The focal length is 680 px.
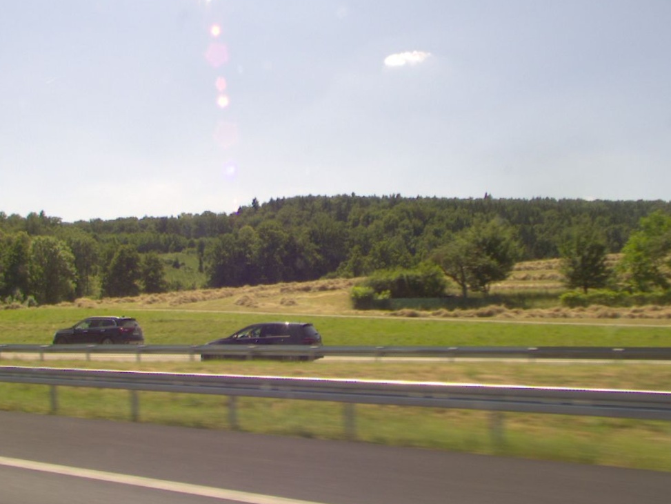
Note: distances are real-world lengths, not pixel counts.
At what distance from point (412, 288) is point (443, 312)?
8.19 meters

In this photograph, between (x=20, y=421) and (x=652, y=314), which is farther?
(x=652, y=314)

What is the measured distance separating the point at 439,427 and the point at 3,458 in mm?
6335

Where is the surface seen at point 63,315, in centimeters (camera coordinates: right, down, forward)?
(-2181, 474, 5185)

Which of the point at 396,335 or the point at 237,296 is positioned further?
the point at 237,296

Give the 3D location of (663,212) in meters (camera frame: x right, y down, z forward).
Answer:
(27.87, -2.96, 63.41)

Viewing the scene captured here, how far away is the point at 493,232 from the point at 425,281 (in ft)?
22.7

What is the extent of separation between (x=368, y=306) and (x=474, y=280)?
35.5 feet

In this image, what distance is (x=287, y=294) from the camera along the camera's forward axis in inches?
2662

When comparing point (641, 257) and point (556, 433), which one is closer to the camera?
point (556, 433)

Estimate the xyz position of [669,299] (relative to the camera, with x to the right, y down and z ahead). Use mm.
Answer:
(26074, 3768, 57449)

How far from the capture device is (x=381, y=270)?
61134mm

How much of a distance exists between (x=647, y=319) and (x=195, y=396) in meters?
43.5

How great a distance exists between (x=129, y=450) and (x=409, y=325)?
118ft

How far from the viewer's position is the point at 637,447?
357 inches

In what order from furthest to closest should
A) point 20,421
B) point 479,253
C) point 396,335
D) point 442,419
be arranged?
1. point 479,253
2. point 396,335
3. point 442,419
4. point 20,421

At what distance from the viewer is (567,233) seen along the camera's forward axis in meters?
61.9

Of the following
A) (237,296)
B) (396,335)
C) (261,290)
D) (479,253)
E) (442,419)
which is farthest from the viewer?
(261,290)

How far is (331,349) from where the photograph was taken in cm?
1980

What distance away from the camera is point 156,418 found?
10.7m

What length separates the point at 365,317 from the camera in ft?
163

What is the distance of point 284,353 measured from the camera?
20387 mm

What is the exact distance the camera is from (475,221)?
6143 centimetres
